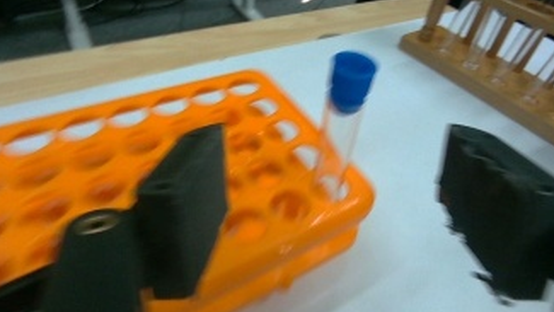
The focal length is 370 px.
A vertical line starts at the photo's centre and slides sideways. To reach a side edge without ever crossing the orange tube rack seen at x=67, y=171, which way should it slide, left or right?
Answer:
Right
Suppose the lens faces north horizontally: is the orange tube rack seen at x=67, y=171 more to the west or east of the image centre?
Answer:
West
